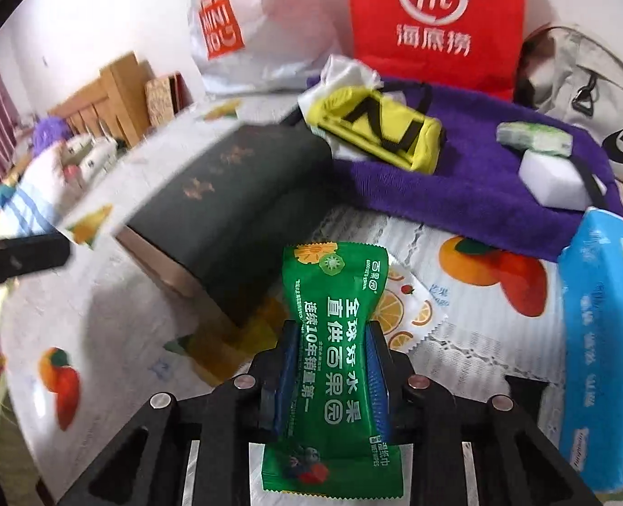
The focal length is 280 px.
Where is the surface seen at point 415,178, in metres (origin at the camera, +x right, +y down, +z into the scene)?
(0.064, -0.047, 0.160)

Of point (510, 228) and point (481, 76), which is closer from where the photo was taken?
point (510, 228)

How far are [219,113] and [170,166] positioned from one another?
0.427 ft

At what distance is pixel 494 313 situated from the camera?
0.447 feet

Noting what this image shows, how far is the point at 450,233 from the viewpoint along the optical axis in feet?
0.57

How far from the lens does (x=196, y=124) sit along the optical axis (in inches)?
13.83

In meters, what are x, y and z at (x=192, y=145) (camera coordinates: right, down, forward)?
(-0.151, -0.134, 0.309)

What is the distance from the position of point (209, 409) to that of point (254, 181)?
0.344ft

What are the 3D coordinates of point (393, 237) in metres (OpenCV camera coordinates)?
(0.054, -0.010, 0.180)

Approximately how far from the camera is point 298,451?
87 mm

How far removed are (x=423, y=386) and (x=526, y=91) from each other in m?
0.41

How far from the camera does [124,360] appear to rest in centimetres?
14.7

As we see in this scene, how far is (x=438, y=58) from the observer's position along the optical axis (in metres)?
0.27

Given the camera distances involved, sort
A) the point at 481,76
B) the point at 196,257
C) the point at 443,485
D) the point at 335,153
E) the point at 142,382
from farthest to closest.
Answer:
the point at 481,76 → the point at 335,153 → the point at 142,382 → the point at 196,257 → the point at 443,485

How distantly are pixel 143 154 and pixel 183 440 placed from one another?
387 millimetres

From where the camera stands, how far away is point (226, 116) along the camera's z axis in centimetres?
34.6

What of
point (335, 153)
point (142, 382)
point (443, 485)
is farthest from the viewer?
point (335, 153)

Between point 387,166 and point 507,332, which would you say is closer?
point 507,332

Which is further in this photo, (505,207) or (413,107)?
(413,107)

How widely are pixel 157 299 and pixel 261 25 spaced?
1.095ft

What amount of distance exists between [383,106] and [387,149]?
6.1cm

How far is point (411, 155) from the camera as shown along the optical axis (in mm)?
191

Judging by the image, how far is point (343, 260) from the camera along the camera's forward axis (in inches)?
5.32
